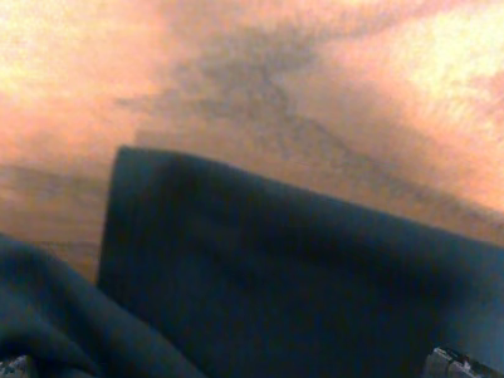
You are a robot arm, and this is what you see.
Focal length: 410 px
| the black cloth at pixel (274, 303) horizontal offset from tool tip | Right by 0.5 in. |
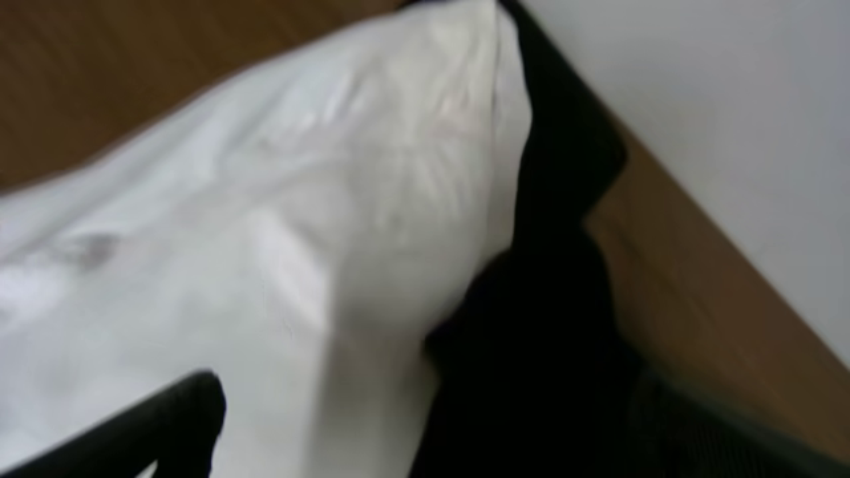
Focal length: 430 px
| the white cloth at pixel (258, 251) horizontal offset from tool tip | Left by 2.9 in. |
